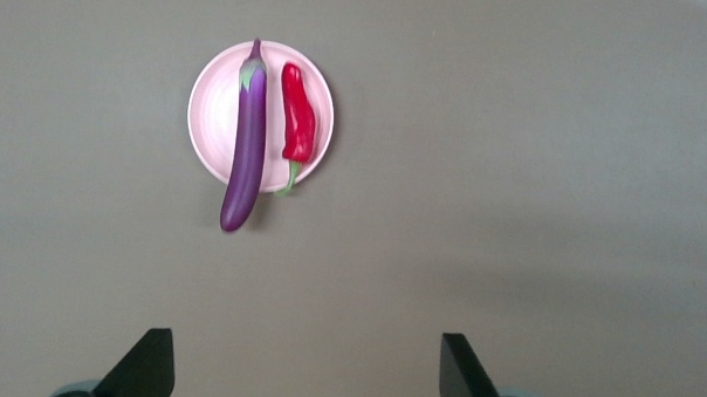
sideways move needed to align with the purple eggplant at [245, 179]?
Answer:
Left by 0.106 m.
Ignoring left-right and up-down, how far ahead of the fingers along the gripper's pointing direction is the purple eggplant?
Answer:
0.417 m.
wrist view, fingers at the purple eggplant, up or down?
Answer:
Up.
